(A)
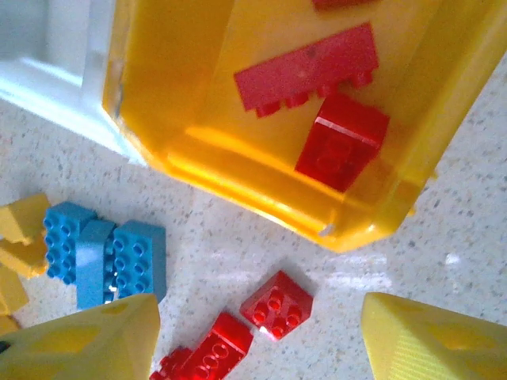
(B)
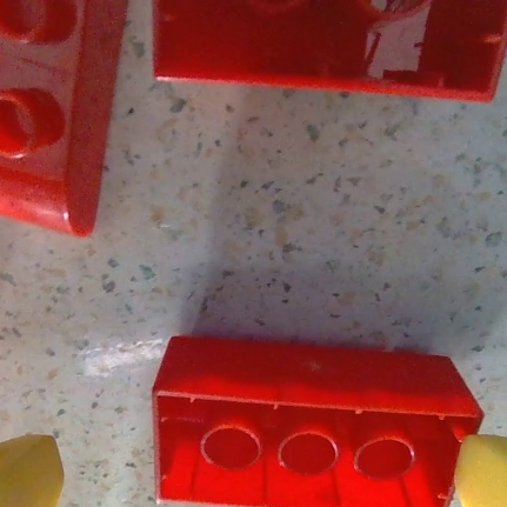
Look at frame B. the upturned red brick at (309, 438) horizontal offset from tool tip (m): right: 0.011
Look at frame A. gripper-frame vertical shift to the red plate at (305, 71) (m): up: 0.060
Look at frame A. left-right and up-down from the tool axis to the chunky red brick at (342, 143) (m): right: 0.041 and up: 0.028
